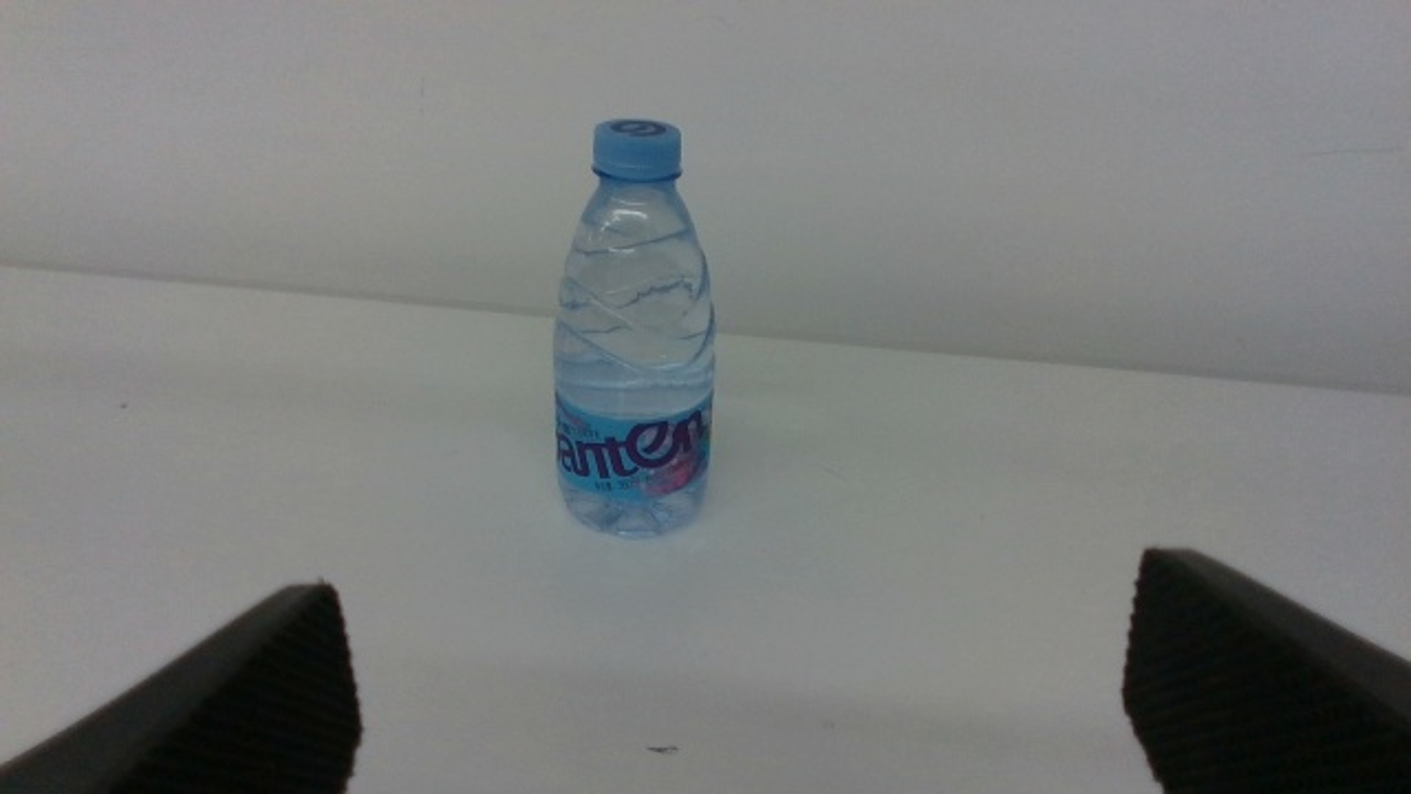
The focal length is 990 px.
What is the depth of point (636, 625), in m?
0.367
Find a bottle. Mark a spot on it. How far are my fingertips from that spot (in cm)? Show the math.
Where the fingertips would meet: pixel (751, 671), depth ≈ 11.9 cm
Bottle: pixel (633, 329), depth ≈ 35.8 cm
Forward = object depth − fingertip depth = 35.8 − 11.9 = 23.9 cm
Right of the fingertips ≈ -2.7 cm
Down from the fingertips ≈ -5.8 cm
Distance = √(forward² + right² + down²) = √(23.9² + (-2.7)² + (-5.8)²) = 24.7 cm
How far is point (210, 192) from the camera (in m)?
0.620
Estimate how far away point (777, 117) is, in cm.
57.3
